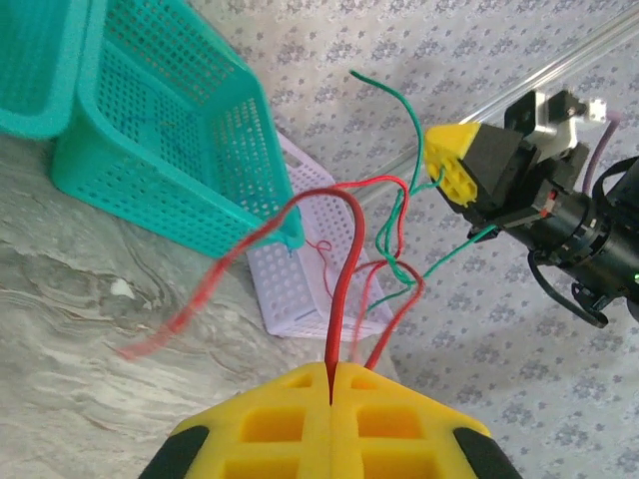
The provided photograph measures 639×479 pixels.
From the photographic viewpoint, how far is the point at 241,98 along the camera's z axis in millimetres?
606

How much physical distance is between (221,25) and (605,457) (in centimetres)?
91.1

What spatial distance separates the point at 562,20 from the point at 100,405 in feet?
3.183

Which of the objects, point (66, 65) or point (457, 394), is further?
point (457, 394)

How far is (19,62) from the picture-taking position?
0.281 metres

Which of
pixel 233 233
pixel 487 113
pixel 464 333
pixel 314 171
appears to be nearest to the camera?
pixel 233 233

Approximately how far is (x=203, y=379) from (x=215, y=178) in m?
0.285

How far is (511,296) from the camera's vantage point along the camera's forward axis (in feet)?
2.554

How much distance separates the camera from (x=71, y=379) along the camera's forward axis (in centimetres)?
26.5

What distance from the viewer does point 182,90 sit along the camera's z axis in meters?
0.583

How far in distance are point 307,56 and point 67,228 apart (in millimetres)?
495

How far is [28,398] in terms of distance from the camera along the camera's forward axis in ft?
0.784

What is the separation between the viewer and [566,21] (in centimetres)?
77.1

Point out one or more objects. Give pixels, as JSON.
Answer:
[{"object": "thin red wire", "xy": [343, 269]}, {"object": "red cable", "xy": [337, 319]}]

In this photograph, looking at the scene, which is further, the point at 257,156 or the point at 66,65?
the point at 257,156

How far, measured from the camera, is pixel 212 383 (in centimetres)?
36.7

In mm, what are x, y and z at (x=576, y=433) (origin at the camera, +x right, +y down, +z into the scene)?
(429, 329, 658)

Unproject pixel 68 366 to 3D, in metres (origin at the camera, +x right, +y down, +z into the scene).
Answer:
(-0.176, 0.087, 0.267)
